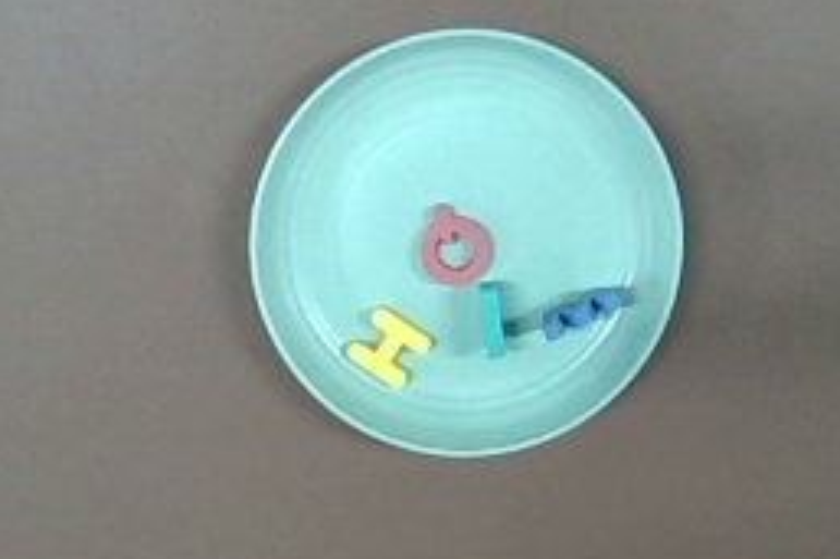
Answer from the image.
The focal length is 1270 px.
I'd like to know the width of the mint green plate seen at x=491, y=125. I need it in meters. Round it. Tell me briefly.

The mint green plate seen at x=491, y=125 measures 0.20 meters across.

Depth to the mint green plate seen at x=491, y=125, please. I need it in meters. Round it. Answer in a sentence.

The estimated depth of the mint green plate seen at x=491, y=125 from the camera is 0.60 meters.

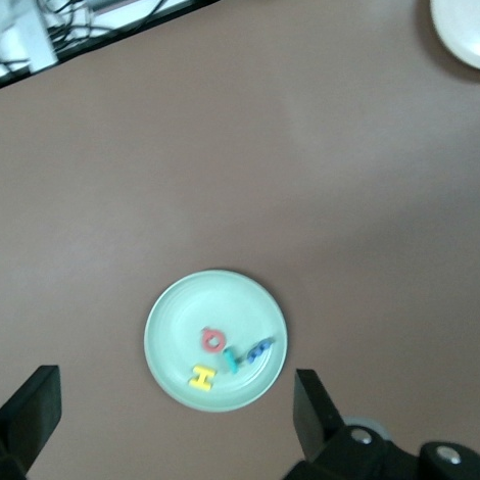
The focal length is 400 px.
I'd like to know the width of the plate seen at x=212, y=310. I need it in meters. Round it. Tell me briefly.

The plate seen at x=212, y=310 measures 0.20 meters across.

Depth to the plate seen at x=212, y=310, please. I need it in meters. Round it. Answer in a sentence.

The estimated depth of the plate seen at x=212, y=310 from the camera is 0.58 meters.

